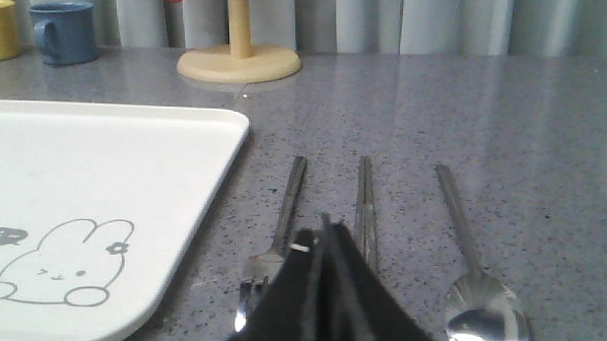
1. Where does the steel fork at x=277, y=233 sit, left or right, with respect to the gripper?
left
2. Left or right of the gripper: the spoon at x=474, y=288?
right
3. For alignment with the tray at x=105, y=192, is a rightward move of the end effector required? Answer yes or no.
no
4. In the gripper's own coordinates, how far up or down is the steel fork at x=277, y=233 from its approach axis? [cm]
8.4 cm down
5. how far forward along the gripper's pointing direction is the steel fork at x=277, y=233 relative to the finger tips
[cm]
14.6 cm
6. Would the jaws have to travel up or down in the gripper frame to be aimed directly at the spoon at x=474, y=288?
down
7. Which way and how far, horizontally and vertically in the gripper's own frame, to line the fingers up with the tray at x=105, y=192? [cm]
14.3 cm left, 8.4 cm down
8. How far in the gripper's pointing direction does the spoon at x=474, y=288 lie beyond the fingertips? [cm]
10.8 cm
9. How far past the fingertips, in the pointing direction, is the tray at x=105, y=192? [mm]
197 mm
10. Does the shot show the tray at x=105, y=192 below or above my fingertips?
above
